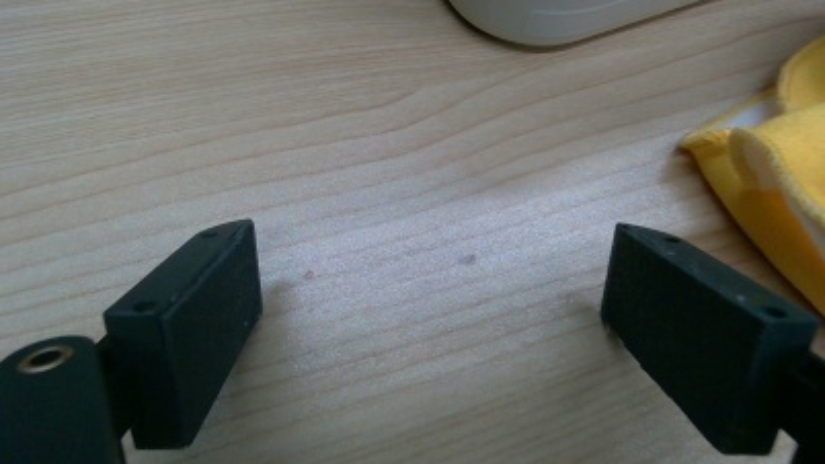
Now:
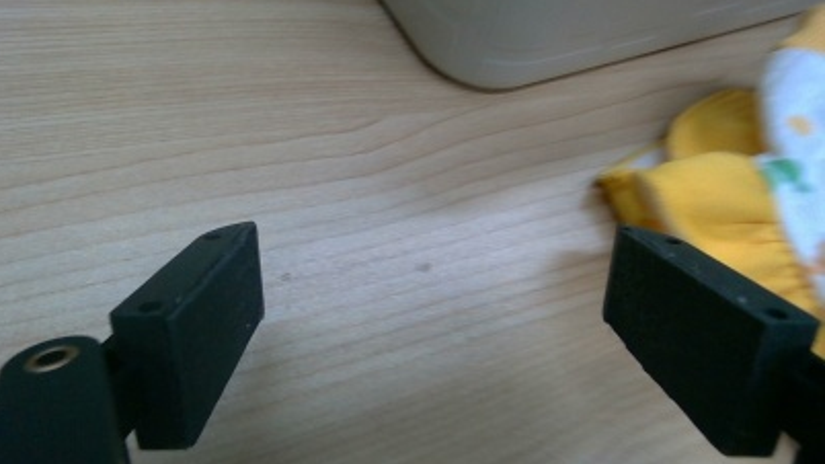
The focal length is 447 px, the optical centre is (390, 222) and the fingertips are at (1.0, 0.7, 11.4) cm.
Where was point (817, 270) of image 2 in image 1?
out of view
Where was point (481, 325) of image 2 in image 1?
[538, 327]
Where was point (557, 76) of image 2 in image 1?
[625, 26]
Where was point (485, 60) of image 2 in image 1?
[532, 13]
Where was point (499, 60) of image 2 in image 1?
[550, 11]
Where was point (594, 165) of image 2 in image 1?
[678, 127]
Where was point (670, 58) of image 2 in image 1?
out of view
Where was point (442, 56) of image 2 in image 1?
[482, 13]
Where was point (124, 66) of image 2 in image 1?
[139, 55]
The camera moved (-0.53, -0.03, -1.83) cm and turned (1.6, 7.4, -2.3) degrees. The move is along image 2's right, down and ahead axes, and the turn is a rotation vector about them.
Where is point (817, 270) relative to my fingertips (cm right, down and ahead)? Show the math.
In image 1: out of view, so can't triangulate
Depth ≈ 11.1 cm
Right of the camera = (x − centre x) × depth ÷ focal length = (817 − 390) × 11.1 ÷ 447 = 10.6 cm
Down from the camera = (y − centre y) × depth ÷ focal length = (270 − 222) × 11.1 ÷ 447 = 1.2 cm
From the fingertips = (right, down, depth) − fingertips = (10.6, 1.2, 11.1) − (1.0, 0.7, 11.4) = (9.6, 0.5, -0.3) cm
Is that point where the fingertips would close? no
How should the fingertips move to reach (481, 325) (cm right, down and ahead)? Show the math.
In image 1: (538, 327)
Lens distortion: small
Corrected for the turn = (538, 327) rotated by (-1.6, -7.4, 2.3) degrees = (473, 341)
Shift in y = 341 − 325 = 16 px
Pixels from centre = 341 − 222 = 119 px
Depth = (focal length × move down − pixels from centre × move ahead) ÷ shift = (447 × (-0.03) − 119 × (-1.83)) ÷ 16 = (-13.41 − (-217.77)) ÷ 16 = 204.36 ÷ 16 = 12.8 cm
Right of the camera = (x − centre x) × depth ÷ focal length = (481 − 390) × 12.8 ÷ 447 = 2.6 cm
Down from the camera = (y − centre y) × depth ÷ focal length = (325 − 222) × 12.8 ÷ 447 = 2.9 cm
From the fingertips = (right, down, depth) − fingertips = (2.6, 2.9, 12.8) − (1.0, 0.7, 11.4) = (1.6, 2.2, 1.4) cm
Is that point where the fingertips would close? no
